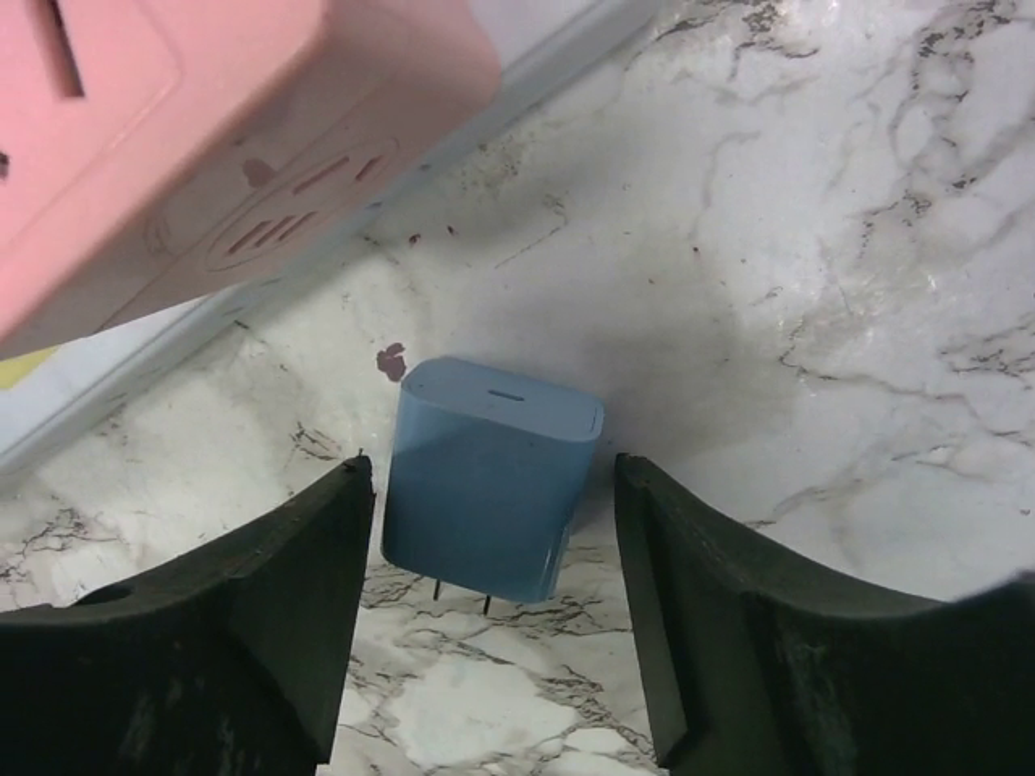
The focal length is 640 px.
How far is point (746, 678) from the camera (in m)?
0.067
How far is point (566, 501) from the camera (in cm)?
13.0
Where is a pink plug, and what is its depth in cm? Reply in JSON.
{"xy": [194, 146], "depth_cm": 5.2}
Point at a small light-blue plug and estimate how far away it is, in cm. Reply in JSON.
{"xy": [490, 477], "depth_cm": 12.9}
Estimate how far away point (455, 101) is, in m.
0.089
